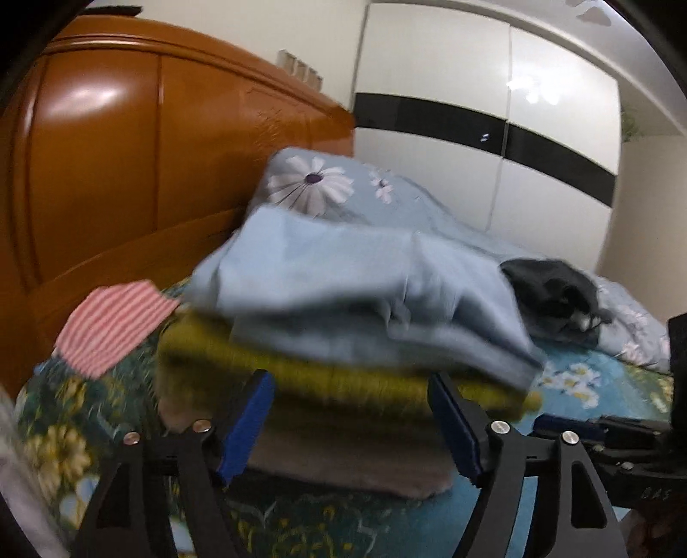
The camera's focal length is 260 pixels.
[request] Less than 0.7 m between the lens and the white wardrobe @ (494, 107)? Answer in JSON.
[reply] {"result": false}
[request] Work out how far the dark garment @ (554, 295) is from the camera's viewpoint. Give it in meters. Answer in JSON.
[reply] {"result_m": 0.432}
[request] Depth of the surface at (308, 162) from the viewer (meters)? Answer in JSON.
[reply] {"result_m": 0.567}
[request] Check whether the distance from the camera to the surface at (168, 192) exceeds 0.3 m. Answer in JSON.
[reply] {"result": true}
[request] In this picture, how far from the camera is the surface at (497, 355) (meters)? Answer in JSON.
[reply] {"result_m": 0.138}
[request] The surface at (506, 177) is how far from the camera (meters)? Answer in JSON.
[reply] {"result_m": 1.413}
